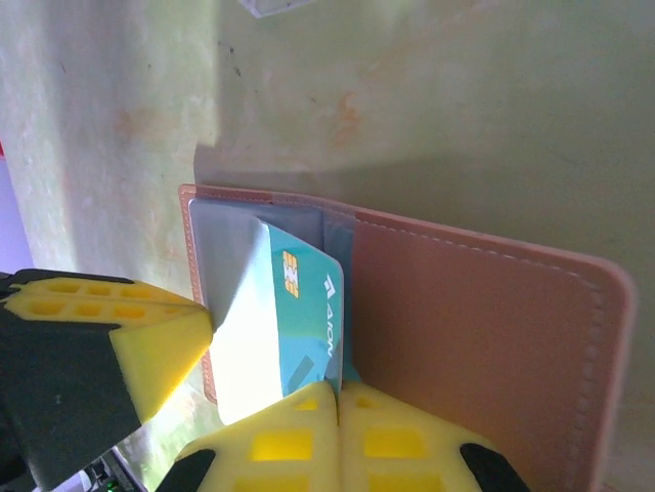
Operator: Estimate, in the real 3D scene, the distance from the spot at pixel <141, 408> to the credit card at <307, 291>.
1: 7 millimetres
2: 15 millimetres
3: 34 millimetres
4: 74 millimetres
Robot: 4: 74 millimetres
Operator: Estimate, in the real 3D scene, the distance from the spot at pixel <83, 173> to the spot at pixel <162, 304>.
1: 183 millimetres
2: 297 millimetres
Robot: 1: 183 millimetres
Operator: Estimate, in the real 3D scene, the distance from the card holder at <481, 338> to the spot at pixel <287, 66>.
1: 90 millimetres
2: 146 millimetres
Robot: 1: 90 millimetres
Operator: Estimate, in the real 3D scene, the distance from the spot at pixel <489, 258> to the spot at pixel <593, 403>.
1: 16 millimetres
2: 34 millimetres
Robot: 2: 34 millimetres
Operator: farther from camera: the spot at pixel <162, 304> or the credit card at <307, 291>?
1: the credit card at <307, 291>
2: the spot at pixel <162, 304>
Robot: 2: the spot at pixel <162, 304>
